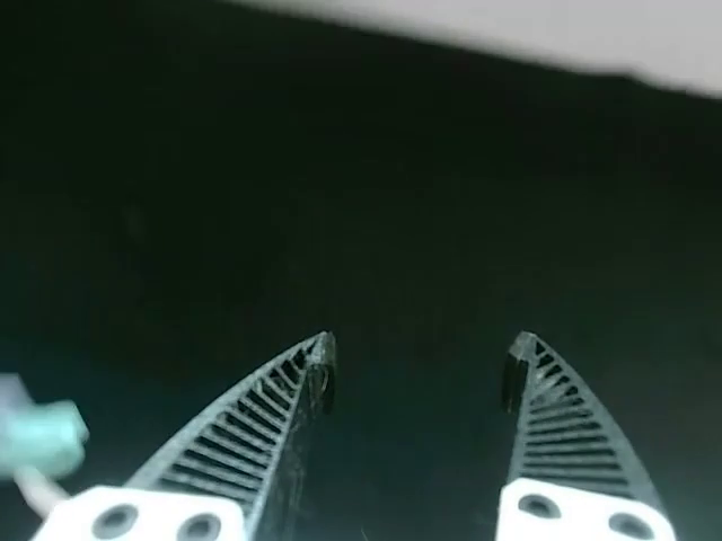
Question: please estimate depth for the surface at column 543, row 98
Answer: I'd estimate 43.9 centimetres.

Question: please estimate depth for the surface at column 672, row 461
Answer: I'd estimate 29.9 centimetres.

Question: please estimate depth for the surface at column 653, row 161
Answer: I'd estimate 40.8 centimetres.

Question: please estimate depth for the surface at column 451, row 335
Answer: I'd estimate 33.4 centimetres.

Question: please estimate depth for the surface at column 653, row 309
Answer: I'd estimate 34.7 centimetres.

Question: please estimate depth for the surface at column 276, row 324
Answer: I'd estimate 33.6 centimetres.

